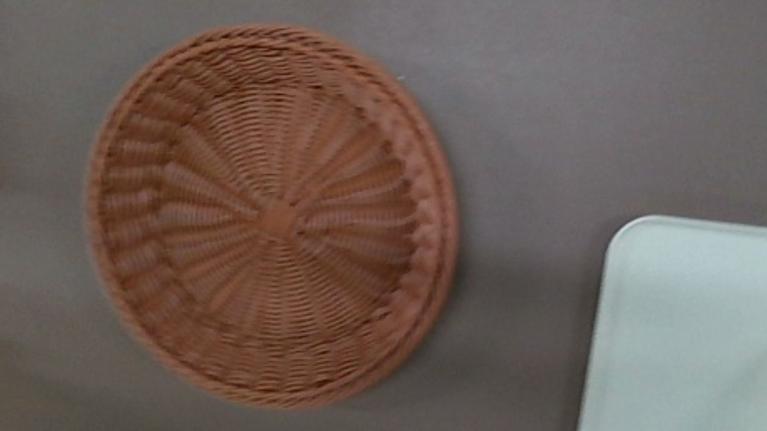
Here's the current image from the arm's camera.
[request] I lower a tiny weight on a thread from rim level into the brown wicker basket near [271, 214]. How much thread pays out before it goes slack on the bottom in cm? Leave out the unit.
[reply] 5
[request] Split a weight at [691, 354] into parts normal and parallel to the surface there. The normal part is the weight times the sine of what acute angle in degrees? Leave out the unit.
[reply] 89
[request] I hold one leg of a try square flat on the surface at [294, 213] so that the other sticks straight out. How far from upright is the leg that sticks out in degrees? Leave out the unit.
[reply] 1
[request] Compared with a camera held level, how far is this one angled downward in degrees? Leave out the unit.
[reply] 78
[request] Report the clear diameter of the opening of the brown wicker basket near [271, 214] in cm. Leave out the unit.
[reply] 27
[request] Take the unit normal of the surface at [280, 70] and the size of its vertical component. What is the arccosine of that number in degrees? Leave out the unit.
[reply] 59
